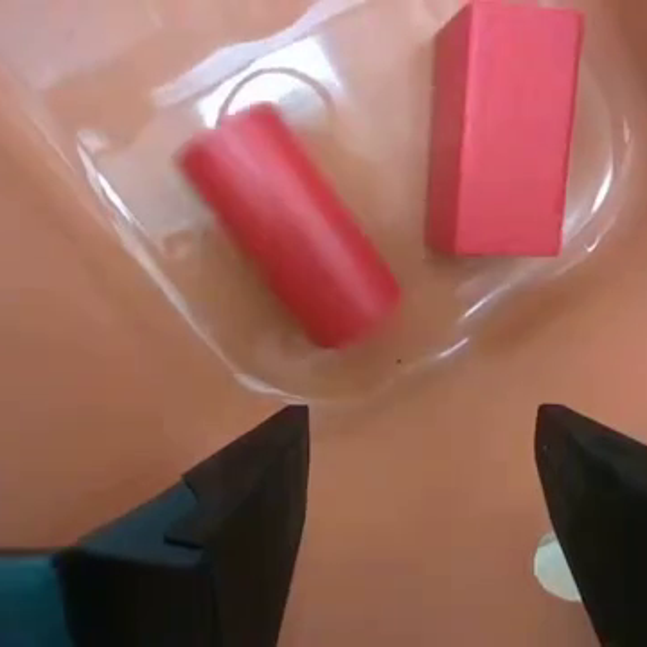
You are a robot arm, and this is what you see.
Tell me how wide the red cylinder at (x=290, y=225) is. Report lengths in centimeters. 2.7
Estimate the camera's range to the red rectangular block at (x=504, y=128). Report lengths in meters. 0.145
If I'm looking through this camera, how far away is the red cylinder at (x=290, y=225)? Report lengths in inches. 5.4
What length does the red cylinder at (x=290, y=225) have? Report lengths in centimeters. 6.1
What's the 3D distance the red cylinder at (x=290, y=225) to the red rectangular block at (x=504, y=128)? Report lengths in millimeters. 59
